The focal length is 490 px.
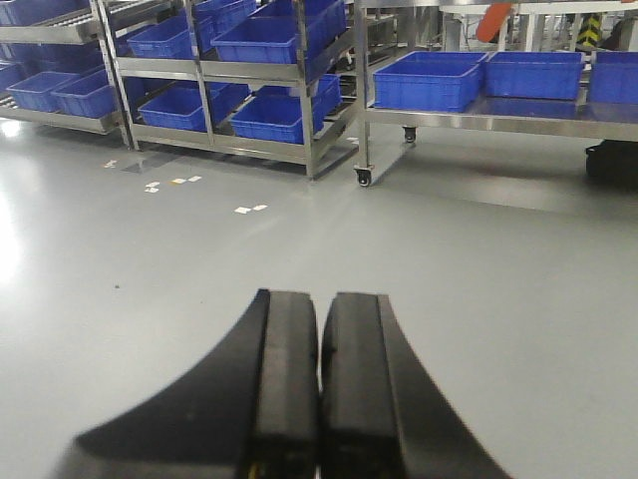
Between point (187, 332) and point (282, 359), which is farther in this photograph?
point (187, 332)

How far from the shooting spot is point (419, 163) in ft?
8.409

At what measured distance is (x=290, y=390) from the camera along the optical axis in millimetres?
87

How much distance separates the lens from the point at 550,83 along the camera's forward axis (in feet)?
7.101

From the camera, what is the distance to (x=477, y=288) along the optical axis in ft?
5.191

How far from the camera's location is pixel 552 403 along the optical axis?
3.835ft

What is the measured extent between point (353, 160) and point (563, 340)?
1540 millimetres

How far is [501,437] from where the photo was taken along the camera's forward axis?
3.607ft

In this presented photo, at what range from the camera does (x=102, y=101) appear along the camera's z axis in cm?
299.8

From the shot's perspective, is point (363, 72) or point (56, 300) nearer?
point (56, 300)

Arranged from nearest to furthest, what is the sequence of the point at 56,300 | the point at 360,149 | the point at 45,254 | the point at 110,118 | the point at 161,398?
the point at 161,398, the point at 56,300, the point at 45,254, the point at 360,149, the point at 110,118

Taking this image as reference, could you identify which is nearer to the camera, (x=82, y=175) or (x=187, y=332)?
(x=187, y=332)

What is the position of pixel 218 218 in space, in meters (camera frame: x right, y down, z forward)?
(-0.390, 0.000, 2.172)

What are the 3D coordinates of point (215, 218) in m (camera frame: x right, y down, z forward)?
(-0.404, 0.000, 2.175)

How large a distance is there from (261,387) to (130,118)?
3.132 m

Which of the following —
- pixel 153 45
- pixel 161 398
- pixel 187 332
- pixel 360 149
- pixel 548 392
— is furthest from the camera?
pixel 153 45

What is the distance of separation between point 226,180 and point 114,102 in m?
1.047

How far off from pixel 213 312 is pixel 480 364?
0.803m

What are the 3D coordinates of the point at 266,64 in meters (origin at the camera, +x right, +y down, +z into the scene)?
(-0.189, -0.718, 2.307)

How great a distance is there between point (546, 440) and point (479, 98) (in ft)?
5.240

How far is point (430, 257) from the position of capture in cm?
176.0

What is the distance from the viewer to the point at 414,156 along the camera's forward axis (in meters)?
2.656

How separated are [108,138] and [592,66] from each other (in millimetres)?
2830
